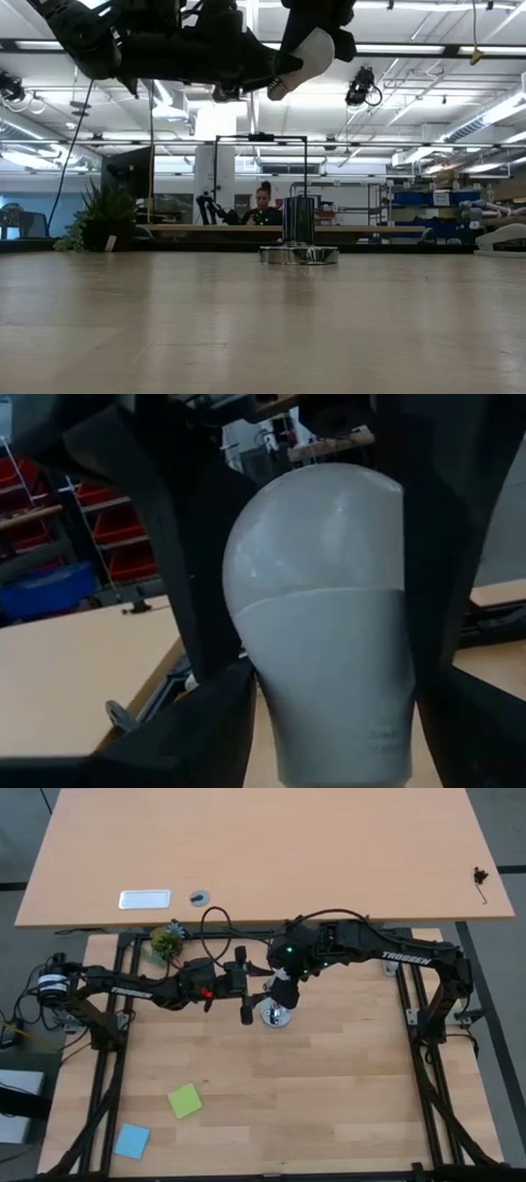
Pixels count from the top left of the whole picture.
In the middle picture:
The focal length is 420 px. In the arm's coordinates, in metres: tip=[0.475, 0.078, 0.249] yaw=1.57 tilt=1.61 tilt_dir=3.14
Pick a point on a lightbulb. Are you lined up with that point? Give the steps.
Lightbulb: at (318, 628)
Going straight down, the gripper lands at: (339, 678)
Offset right in the picture ≈ -0.002 m
Offset up in the picture ≈ -0.019 m (measured parallel to the ground, though from here the point appears above the landing spot)
Picture right, in the arm's axes = (cos(yaw), sin(yaw)) = (cos(1.57), sin(1.57)) = (0.001, 1.000)
Picture up, in the arm's axes = (-sin(yaw), cos(yaw)) = (-1.000, 0.001)
Move = offset right × picture right + offset up × picture up = -0.002 × (0.001, 1.000) + (-0.019) × (-1.000, 0.001) = (0.019, -0.002) m
Goal = tip + move = (0.475, 0.078) + (0.019, -0.002) = (0.494, 0.076) m
Length of the move = √(0.019² + (-0.002)²) = 0.019 m
Lined up (within 0.02 m)? 0.019 < 0.02, so yes
